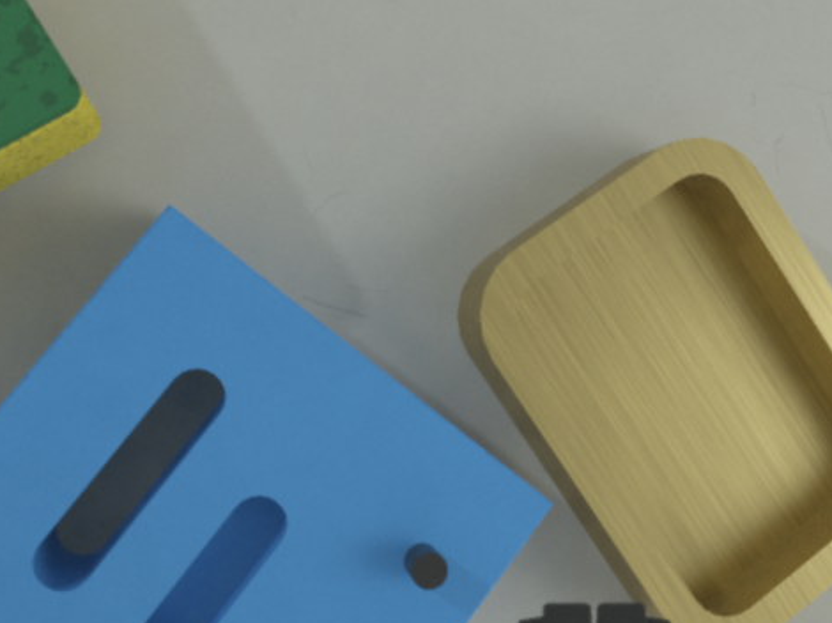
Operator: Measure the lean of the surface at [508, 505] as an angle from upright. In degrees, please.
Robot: ~90°
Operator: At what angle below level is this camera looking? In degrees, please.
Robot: ~80°
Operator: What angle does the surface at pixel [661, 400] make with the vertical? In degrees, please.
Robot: ~90°
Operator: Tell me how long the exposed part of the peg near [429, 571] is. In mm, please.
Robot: ~7 mm
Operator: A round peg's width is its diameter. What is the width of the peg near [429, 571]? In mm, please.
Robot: ~6 mm
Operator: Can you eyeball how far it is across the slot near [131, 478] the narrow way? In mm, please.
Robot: ~9 mm
